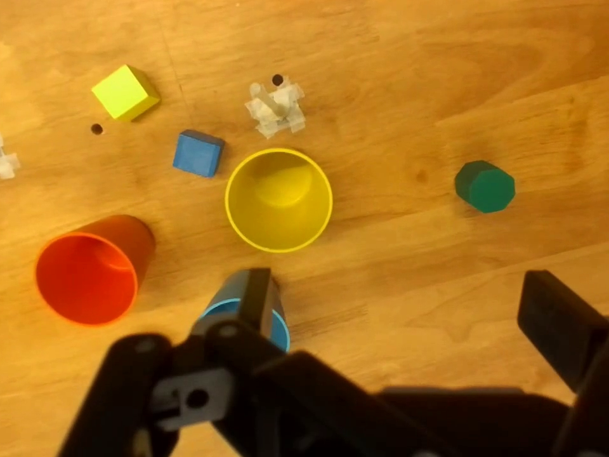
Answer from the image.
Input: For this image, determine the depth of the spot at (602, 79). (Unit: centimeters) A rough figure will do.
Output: 39cm
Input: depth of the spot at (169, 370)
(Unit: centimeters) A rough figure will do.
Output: 11cm
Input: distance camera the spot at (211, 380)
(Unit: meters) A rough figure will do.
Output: 0.11m
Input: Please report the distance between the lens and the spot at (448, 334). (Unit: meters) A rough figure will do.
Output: 0.47m
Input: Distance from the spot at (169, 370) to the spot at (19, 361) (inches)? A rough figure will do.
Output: 18in
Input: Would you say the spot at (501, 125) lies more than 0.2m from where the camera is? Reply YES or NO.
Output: YES
